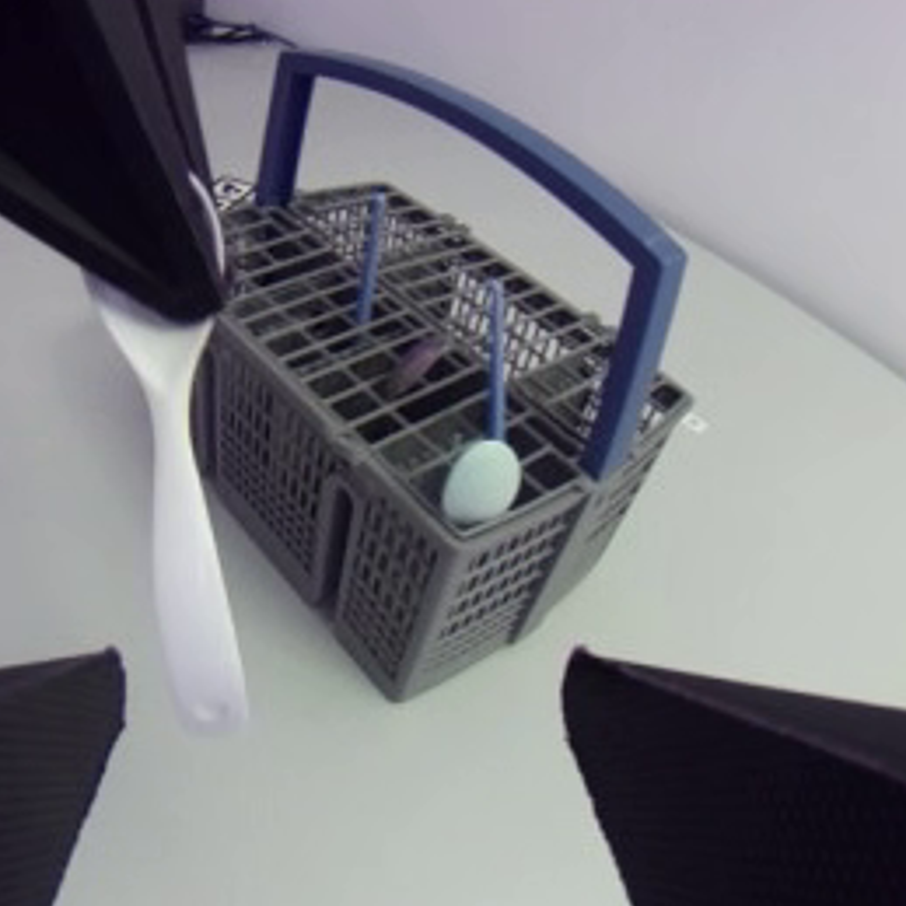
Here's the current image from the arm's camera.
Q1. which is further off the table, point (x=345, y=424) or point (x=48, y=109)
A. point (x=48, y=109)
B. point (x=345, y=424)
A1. A

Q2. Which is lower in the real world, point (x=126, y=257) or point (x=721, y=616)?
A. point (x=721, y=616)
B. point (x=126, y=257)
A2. A

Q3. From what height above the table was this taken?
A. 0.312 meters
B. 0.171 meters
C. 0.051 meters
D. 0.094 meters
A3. A

